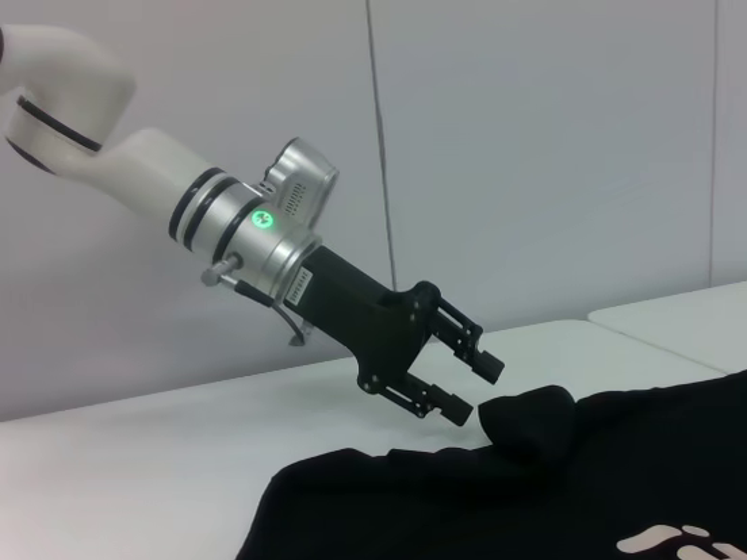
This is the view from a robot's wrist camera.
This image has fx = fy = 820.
Width of the bunched-up sleeve greater than 10 cm?
(a) Yes (b) No
(b) No
Estimate the distance from the camera to the bunched-up sleeve.
(a) 24.9 cm (b) 54.5 cm (c) 119.0 cm
(b) 54.5 cm
